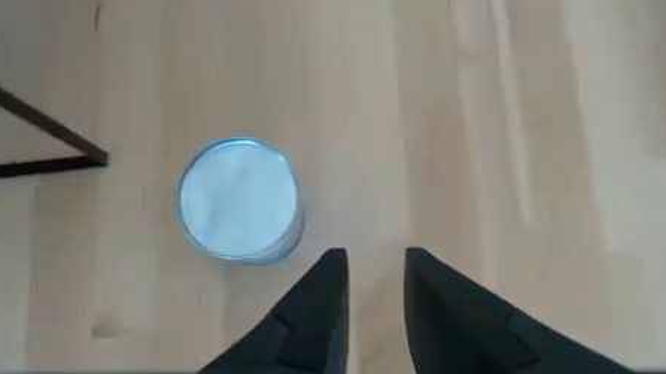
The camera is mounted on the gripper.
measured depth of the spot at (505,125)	15 in
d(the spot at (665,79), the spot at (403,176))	9 in
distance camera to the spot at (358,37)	15 in
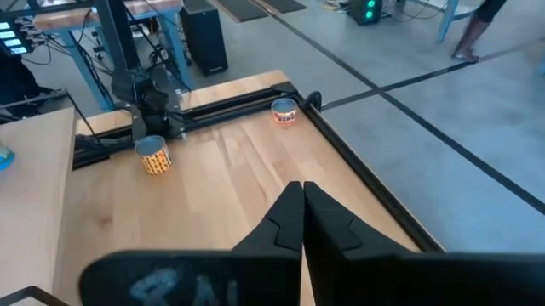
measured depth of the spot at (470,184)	62 in
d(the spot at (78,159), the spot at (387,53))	115 in
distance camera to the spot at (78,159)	25 in
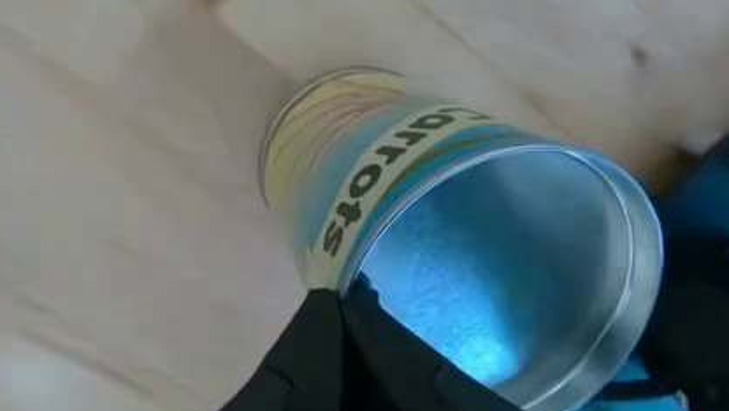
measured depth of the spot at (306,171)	5 in
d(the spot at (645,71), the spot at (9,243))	10 in
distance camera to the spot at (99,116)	8 in
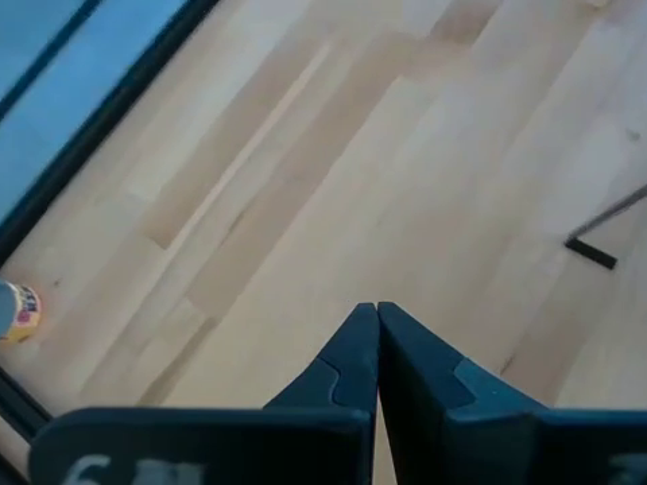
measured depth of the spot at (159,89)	20 in
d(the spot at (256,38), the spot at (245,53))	1 in
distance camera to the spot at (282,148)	18 in
